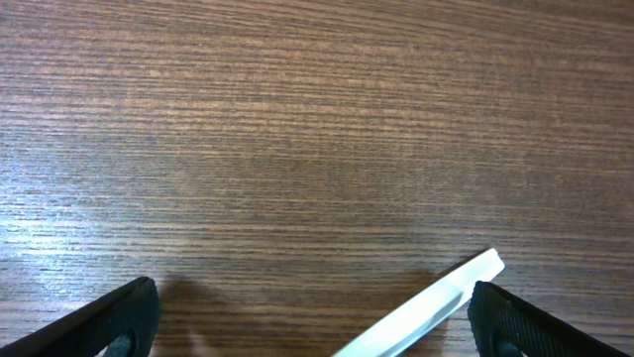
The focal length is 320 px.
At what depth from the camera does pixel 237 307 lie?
3.97 inches

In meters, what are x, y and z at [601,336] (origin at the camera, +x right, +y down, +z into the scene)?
(0.098, 0.054, 0.109)

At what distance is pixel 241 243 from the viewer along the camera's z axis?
4.15 inches

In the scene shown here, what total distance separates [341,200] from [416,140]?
0.121 feet

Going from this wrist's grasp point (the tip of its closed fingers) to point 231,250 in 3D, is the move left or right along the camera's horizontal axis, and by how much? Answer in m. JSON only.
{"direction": "left", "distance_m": 0.027}

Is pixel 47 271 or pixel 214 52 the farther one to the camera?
pixel 214 52

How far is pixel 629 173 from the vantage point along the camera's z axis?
0.124 meters

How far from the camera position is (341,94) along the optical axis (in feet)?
0.398

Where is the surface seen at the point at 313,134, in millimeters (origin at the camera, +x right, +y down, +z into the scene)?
(0, -16, 117)

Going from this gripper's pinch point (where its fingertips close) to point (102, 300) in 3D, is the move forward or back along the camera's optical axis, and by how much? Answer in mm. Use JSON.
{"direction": "back", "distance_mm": 20}

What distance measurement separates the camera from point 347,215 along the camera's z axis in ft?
0.363

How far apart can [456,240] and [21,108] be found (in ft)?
0.516

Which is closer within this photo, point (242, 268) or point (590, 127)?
point (242, 268)

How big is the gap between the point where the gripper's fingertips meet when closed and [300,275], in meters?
0.011

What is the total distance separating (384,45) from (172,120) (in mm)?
86

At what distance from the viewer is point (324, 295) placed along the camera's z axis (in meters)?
0.104

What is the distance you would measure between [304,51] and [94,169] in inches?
3.37

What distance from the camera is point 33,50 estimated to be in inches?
4.52

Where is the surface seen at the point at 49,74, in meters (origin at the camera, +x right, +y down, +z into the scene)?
(-0.094, -0.036, 0.113)

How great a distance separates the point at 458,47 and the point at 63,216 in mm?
157

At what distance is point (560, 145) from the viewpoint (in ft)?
0.409

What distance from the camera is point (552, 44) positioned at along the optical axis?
0.446 ft

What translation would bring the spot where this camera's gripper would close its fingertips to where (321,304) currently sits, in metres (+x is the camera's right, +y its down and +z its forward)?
(0.003, 0.006, 0.008)

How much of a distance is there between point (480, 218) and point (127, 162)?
0.125 m

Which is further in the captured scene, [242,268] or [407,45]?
[407,45]
